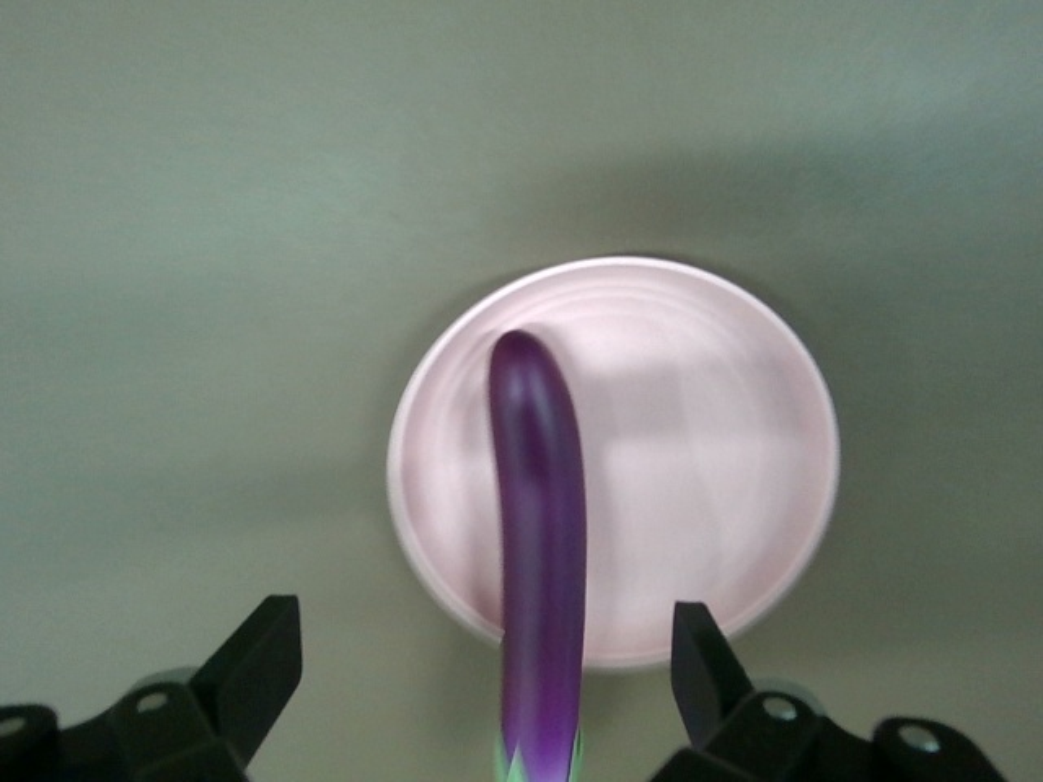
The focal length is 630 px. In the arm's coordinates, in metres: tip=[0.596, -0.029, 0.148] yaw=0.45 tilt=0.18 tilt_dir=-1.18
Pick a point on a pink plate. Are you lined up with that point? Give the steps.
Pink plate: pixel (719, 458)
Spot straight below the gripper: (503, 489)
Error right in the image ≈ 0.100 m
Error up in the image ≈ -0.005 m (as if seen from straight overhead; perspective puts the point's pixel above the landing spot)
Image right, in the arm's axes = (cos(yaw), sin(yaw)) = (cos(0.45), sin(0.45)) = (0.900, 0.435)
Image up, in the arm's axes = (-sin(yaw), cos(yaw)) = (-0.435, 0.900)
Move = error right × image right + error up × image up = 0.100 × (0.900, 0.435) + (-0.005) × (-0.435, 0.900) = (0.092, 0.039) m
Target = tip + move = (0.596, -0.029) + (0.092, 0.039) = (0.688, 0.010) m
Distance to move = √(0.092² + 0.039²) = 0.100 m
Lined up (within 0.02 m)? 0.100 ≥ 0.02, so no
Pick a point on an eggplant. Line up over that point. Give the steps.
Eggplant: pixel (541, 536)
Spot straight below the gripper: (503, 489)
Error right in the image ≈ 0.015 m
Error up in the image ≈ -0.017 m
Image right, in the arm's axes = (cos(yaw), sin(yaw)) = (cos(0.45), sin(0.45)) = (0.900, 0.435)
Image up, in the arm's axes = (-sin(yaw), cos(yaw)) = (-0.435, 0.900)
Move = error right × image right + error up × image up = 0.015 × (0.900, 0.435) + (-0.017) × (-0.435, 0.900) = (0.021, -0.009) m
Target = tip + move = (0.596, -0.029) + (0.021, -0.009) = (0.617, -0.038) m
Distance to move = √(0.021² + (-0.009)²) = 0.023 m
Already lined up (within 0.02 m)? 0.023 ≥ 0.02, so no
